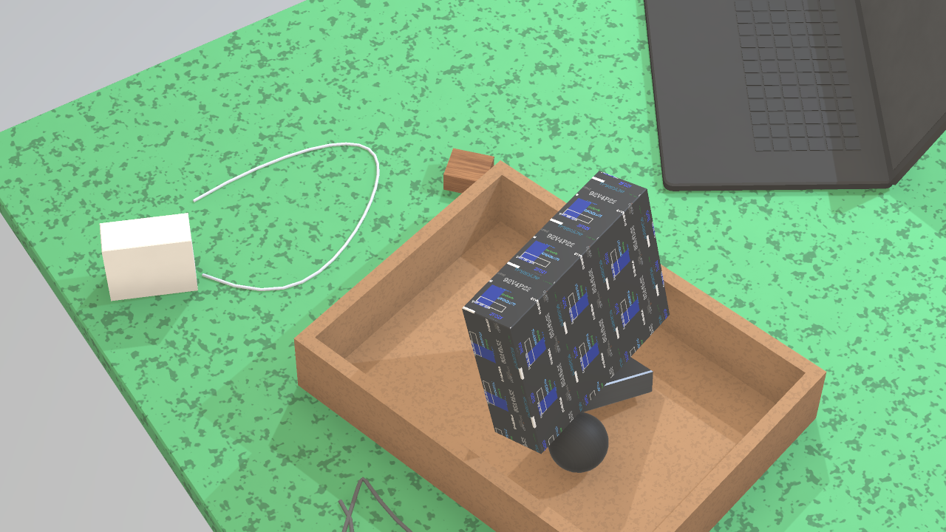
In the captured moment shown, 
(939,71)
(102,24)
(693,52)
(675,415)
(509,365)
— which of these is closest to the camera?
(509,365)

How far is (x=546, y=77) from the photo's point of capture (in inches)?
93.88

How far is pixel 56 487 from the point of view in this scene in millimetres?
2947

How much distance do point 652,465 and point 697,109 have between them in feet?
1.497

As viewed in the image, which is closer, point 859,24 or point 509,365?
point 509,365

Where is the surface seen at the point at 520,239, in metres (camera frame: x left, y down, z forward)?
(-0.049, -0.027, 2.235)

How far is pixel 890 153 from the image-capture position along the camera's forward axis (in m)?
2.289

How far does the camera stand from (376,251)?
2.227 metres

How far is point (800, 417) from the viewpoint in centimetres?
205.9

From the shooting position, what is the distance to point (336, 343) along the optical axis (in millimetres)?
2107

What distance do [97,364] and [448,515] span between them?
1166mm

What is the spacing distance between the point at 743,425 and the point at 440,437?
0.999 feet

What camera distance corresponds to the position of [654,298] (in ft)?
6.779

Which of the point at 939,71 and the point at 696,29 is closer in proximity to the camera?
the point at 939,71

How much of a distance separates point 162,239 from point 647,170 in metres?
0.520

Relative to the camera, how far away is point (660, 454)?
2.071m

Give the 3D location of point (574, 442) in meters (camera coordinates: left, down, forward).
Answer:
(-0.094, 0.162, 2.017)
